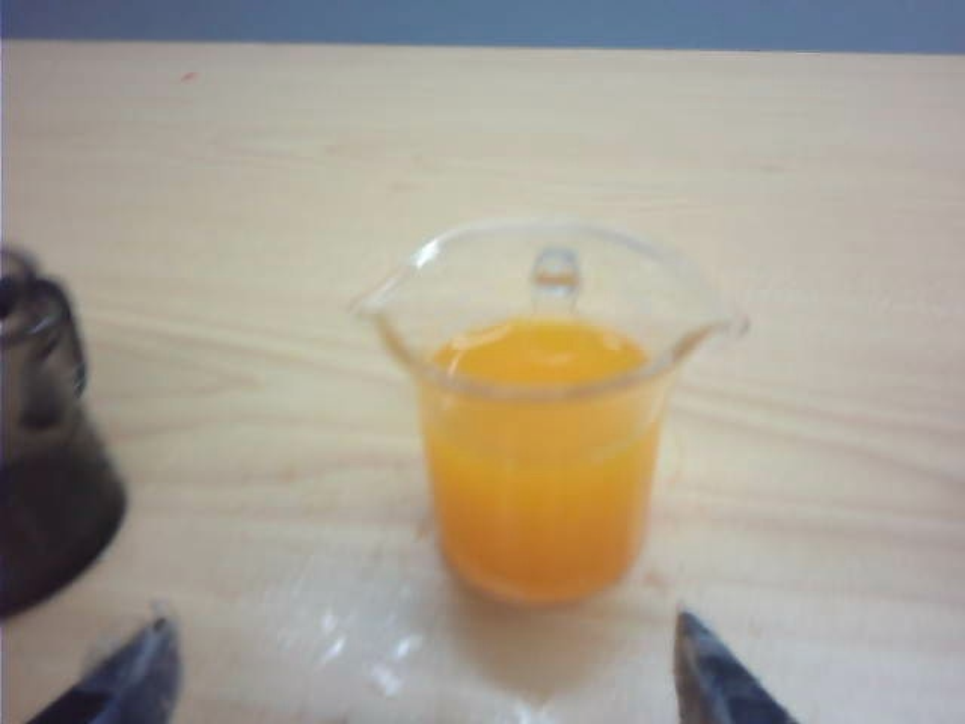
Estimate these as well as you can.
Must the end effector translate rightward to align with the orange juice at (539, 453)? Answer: yes
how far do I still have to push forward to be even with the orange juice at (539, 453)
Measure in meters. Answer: 0.04 meters
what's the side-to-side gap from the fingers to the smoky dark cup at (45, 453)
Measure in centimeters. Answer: 8 centimeters left
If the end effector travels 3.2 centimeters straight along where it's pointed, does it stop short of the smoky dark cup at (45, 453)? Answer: yes
